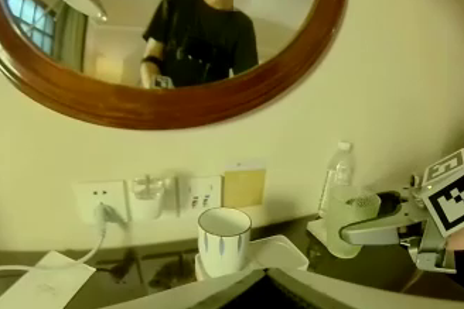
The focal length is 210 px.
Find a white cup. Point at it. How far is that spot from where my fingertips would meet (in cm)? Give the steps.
Where the fingertips would meet: pixel (277, 259), depth ≈ 11.0 cm
White cup: pixel (224, 229), depth ≈ 32.5 cm
Forward = object depth - fingertip depth = 32.5 - 11.0 = 21.5 cm
Right of the fingertips ≈ -6.9 cm
Down from the fingertips ≈ 5.4 cm
Straight-line distance = √(forward² + right² + down²) = √(21.5² + (-6.9)² + 5.4²) = 23.2 cm
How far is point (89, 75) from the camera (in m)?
0.27
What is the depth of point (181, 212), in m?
0.42
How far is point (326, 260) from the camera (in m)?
0.42
